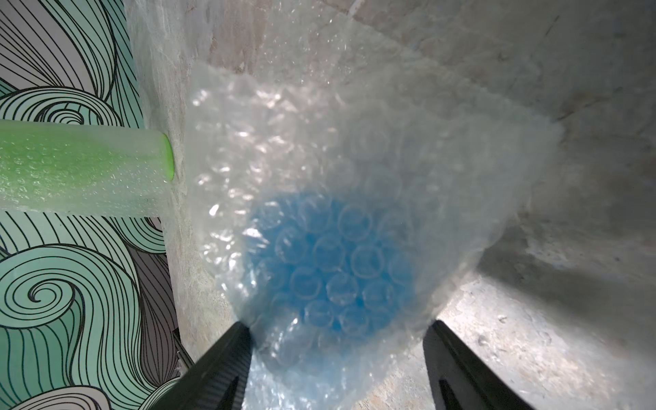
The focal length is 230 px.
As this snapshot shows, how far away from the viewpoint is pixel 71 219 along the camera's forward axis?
44.8 centimetres

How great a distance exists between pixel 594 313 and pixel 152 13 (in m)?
0.520

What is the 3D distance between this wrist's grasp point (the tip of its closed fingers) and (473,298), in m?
0.069

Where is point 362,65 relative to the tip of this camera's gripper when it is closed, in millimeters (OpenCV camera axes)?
(15, -123, 34)

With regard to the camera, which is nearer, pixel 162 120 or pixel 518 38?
pixel 518 38

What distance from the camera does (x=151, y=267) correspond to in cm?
54.8

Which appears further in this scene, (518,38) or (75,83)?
(75,83)

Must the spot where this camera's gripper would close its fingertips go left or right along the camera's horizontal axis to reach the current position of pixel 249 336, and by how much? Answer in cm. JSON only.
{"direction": "left", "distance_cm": 3.5}

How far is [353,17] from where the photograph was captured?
12.8 cm

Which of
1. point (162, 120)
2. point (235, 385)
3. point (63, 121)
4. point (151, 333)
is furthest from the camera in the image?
point (151, 333)

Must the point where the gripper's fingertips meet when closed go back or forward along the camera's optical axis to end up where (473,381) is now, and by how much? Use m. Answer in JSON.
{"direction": "back", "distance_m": 0.030}

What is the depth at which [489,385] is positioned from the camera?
0.205ft

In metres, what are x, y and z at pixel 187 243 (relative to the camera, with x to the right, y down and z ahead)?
(-0.249, 0.064, 0.389)

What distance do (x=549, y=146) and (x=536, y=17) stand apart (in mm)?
44

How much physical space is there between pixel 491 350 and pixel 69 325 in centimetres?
72.0

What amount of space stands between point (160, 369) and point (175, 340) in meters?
0.072

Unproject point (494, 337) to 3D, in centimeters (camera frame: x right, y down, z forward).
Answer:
(7.5, 5.9, 10.8)

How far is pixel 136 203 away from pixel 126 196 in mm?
17

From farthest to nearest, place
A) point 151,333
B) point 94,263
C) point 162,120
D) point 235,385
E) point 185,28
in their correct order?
point 151,333, point 94,263, point 162,120, point 185,28, point 235,385

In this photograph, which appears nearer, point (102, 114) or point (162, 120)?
point (162, 120)

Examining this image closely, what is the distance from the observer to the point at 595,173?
8.0 cm

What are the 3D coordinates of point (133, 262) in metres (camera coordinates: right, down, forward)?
(-0.458, 0.127, 0.522)

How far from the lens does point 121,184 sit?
32.7 cm

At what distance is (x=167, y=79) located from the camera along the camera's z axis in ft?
1.094

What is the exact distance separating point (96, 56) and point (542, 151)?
699 millimetres

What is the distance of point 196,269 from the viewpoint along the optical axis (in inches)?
14.85

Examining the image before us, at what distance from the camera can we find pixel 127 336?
21.06 inches
